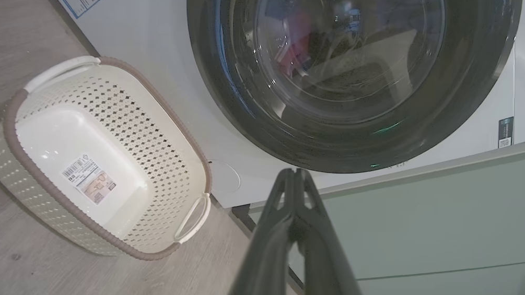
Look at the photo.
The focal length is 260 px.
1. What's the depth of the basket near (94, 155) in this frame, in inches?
Around 18 inches
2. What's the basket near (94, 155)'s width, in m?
Around 0.31 metres
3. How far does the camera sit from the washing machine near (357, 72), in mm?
Around 459 millimetres
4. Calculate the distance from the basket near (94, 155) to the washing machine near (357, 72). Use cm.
Around 51 centimetres
